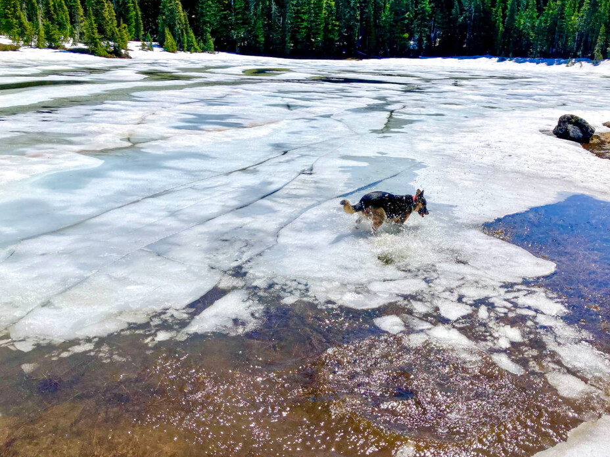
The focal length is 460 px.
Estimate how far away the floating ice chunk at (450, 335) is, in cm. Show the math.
Edge pixels: (426, 332), (472, 341)
Real span: about 31.7 cm
Span in the image = sqrt((472 - 426)^2 + (341 - 332)^2) = 47 px
Depth = focal length * real span / span in the image = 460 * 31.7 / 47 = 310.3 cm
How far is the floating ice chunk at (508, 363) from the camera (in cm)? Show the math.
Edge pixels: (493, 353), (521, 374)
Real span: about 21.9 cm
Span in the image = sqrt((521 - 493)^2 + (374 - 353)^2) = 35 px
Depth = focal length * real span / span in the image = 460 * 21.9 / 35 = 287.8 cm
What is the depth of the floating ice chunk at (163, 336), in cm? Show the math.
Edge pixels: (154, 336), (176, 334)
Real span: about 14.6 cm
Span in the image = sqrt((176 - 154)^2 + (336 - 334)^2) = 22 px
Depth = focal length * real span / span in the image = 460 * 14.6 / 22 = 305.3 cm
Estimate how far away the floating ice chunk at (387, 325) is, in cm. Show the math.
Edge pixels: (376, 326), (402, 321)
Real span: about 18.6 cm
Span in the image = sqrt((402 - 376)^2 + (326 - 321)^2) = 26 px
Depth = focal length * real span / span in the image = 460 * 18.6 / 26 = 329.1 cm
